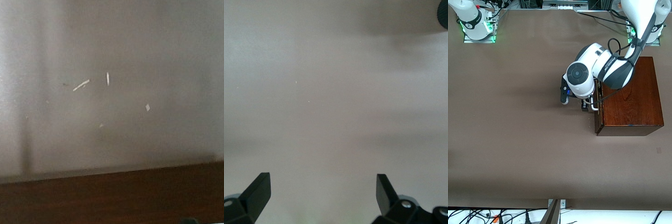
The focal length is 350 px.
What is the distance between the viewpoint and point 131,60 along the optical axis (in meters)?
0.307

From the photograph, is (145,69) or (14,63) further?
(145,69)

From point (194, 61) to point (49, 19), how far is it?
13.6cm

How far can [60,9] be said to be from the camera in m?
0.279

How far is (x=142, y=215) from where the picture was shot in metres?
0.270

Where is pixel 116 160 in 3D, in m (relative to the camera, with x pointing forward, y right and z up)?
(0.334, 0.004, -0.045)

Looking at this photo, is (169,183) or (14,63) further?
(169,183)

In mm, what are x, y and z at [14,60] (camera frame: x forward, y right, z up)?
(284, -80, 42)

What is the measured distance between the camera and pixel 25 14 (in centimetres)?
27.4

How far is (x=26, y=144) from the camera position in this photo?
1.012 ft

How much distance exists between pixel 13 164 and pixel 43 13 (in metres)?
0.135

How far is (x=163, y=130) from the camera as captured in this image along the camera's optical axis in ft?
1.103

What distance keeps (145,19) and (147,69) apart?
4.5 cm

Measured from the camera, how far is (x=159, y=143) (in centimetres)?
33.9

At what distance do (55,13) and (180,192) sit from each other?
182mm

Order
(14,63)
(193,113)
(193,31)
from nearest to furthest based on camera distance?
(14,63) → (193,31) → (193,113)

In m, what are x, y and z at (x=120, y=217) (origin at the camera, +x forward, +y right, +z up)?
(0.267, 0.006, -0.079)

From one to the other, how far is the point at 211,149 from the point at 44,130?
6.57 inches

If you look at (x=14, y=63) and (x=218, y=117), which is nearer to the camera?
(x=14, y=63)

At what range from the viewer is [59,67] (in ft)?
0.964

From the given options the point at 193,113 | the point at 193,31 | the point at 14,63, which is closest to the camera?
the point at 14,63

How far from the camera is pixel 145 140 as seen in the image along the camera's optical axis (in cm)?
33.5

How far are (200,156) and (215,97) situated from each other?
0.062 m
